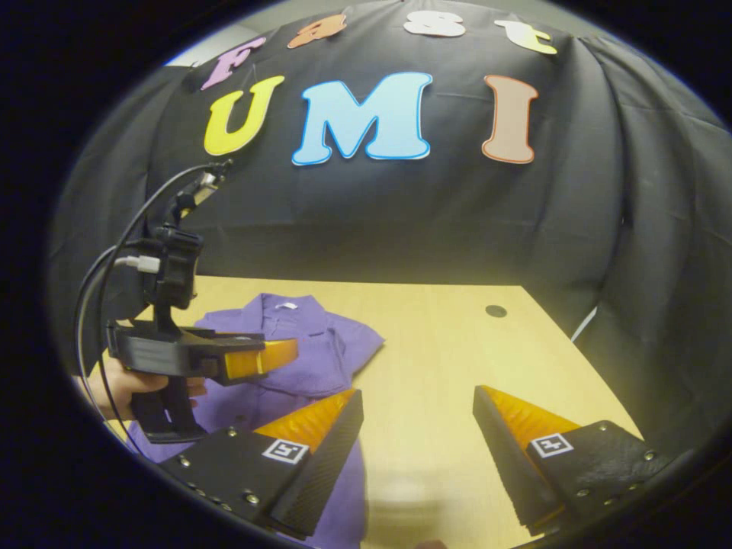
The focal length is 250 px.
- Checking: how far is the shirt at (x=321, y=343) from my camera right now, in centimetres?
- 39.0 cm
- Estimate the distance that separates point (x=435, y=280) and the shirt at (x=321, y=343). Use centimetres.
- 37.0 cm
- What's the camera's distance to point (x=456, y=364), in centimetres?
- 35.1 cm
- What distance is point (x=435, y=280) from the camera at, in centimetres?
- 62.8 cm
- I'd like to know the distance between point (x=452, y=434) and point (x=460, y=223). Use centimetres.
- 51.0 cm
